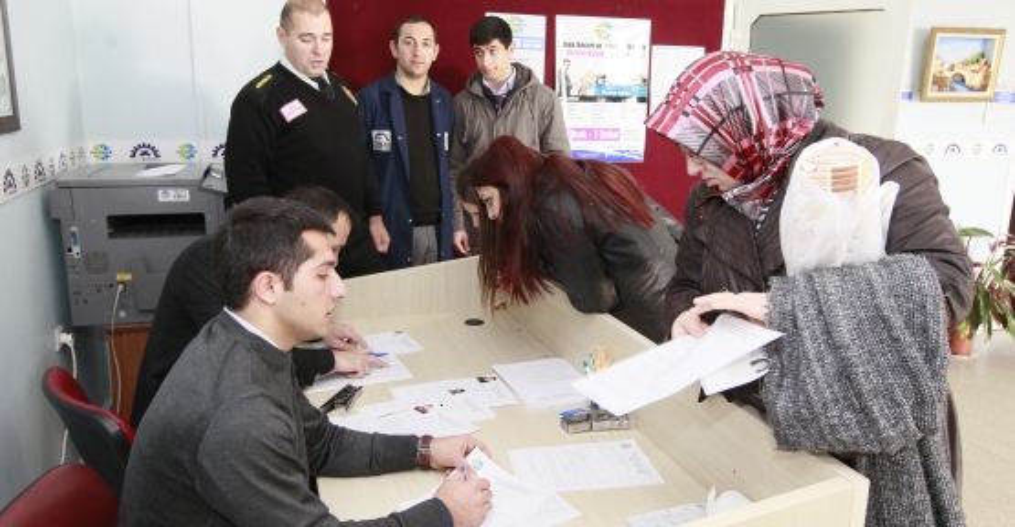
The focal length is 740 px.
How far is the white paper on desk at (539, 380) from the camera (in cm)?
185.8
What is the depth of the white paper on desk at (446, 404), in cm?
171.6
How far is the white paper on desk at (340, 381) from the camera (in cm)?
190.0
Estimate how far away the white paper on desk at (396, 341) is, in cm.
218.4
